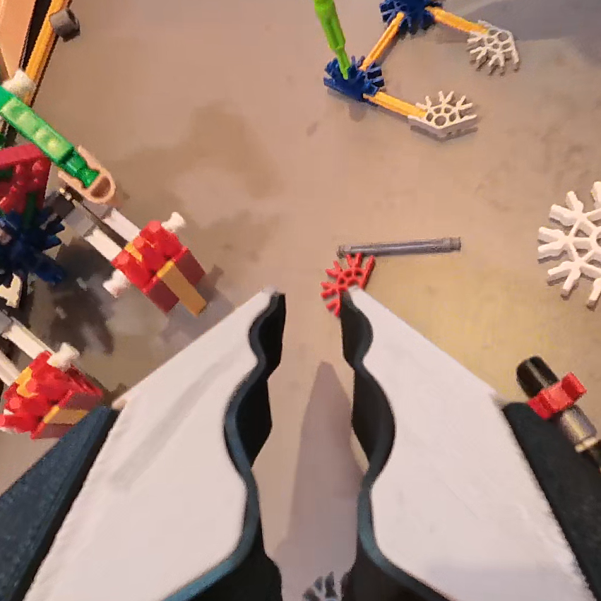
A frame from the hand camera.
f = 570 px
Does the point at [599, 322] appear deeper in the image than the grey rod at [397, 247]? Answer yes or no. No
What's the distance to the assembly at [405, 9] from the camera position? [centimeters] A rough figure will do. 22 cm
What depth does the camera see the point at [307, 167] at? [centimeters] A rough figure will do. 22 cm
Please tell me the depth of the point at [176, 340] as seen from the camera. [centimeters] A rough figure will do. 21 cm
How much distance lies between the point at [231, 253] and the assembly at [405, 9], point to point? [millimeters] 109 mm
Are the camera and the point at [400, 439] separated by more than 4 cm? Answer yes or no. Yes
